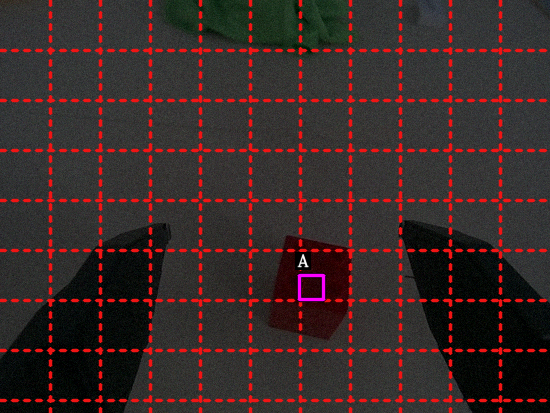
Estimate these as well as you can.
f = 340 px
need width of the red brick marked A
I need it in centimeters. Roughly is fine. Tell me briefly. I'd say 3 cm.
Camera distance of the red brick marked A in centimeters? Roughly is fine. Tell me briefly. Approximately 15 cm.
